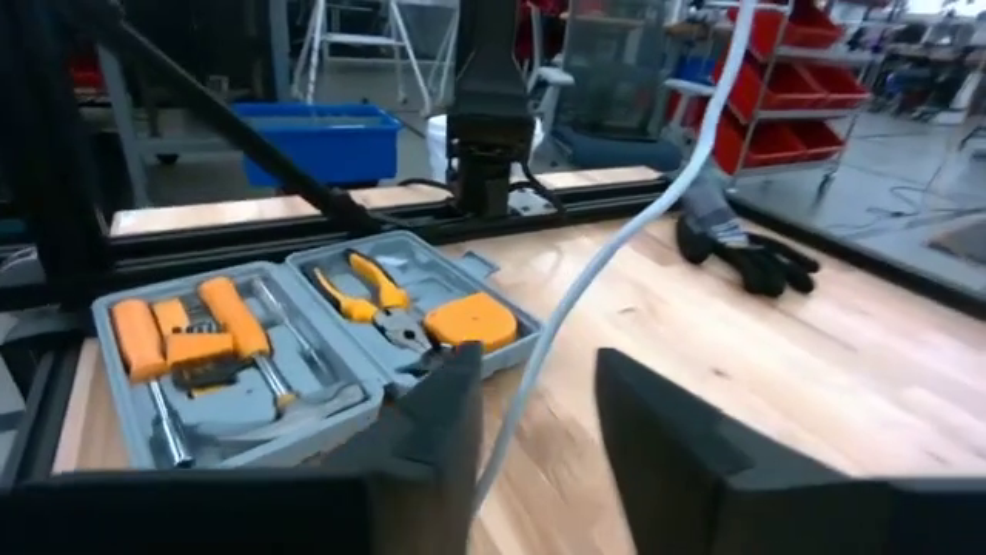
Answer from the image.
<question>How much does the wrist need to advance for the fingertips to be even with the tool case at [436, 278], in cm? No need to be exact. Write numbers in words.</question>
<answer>Thirty centimetres</answer>
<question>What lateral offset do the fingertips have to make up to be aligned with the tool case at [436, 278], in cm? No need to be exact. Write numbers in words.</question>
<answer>Six centimetres to the left</answer>
